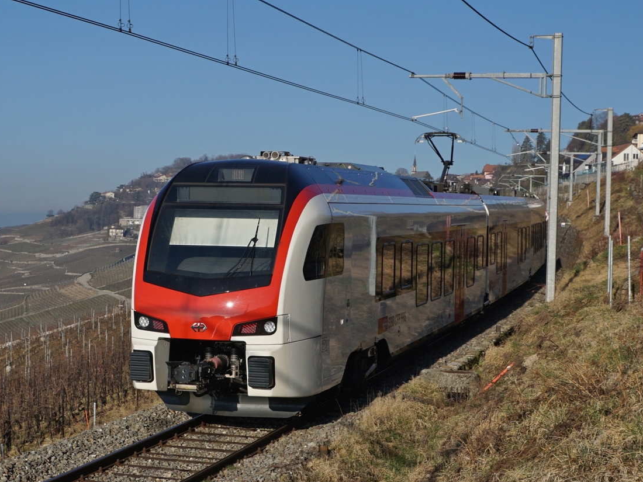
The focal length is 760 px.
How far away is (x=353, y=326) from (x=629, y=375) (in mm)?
4031

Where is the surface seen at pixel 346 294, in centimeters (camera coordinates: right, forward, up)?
(35, 1090, -76)

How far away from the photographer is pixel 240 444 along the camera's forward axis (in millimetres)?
9730

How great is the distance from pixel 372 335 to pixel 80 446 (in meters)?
4.67

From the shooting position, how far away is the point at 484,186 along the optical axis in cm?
2263

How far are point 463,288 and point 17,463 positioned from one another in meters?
10.9

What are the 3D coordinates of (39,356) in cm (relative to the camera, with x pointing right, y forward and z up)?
(-2625, 6902, -1073)

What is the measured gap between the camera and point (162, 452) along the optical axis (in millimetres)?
9350

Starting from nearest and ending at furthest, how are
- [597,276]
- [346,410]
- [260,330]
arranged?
[260,330]
[346,410]
[597,276]

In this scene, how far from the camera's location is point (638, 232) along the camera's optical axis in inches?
1262

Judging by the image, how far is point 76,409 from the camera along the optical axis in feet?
71.3

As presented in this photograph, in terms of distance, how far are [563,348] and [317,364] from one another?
4.21 meters

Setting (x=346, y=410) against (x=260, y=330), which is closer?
(x=260, y=330)

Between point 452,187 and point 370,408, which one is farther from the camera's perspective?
point 452,187

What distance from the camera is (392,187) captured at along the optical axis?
14095 millimetres

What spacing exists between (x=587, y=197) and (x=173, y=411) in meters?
54.7

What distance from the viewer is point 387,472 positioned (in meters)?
8.80

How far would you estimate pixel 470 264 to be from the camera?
17.9 meters

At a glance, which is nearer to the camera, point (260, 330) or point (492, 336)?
point (260, 330)

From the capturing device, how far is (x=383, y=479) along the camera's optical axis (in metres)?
8.63

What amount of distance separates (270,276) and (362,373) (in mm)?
3223

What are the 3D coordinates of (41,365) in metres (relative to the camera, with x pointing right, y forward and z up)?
(-18.49, 49.04, -8.24)

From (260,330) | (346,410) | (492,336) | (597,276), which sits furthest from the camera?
(597,276)
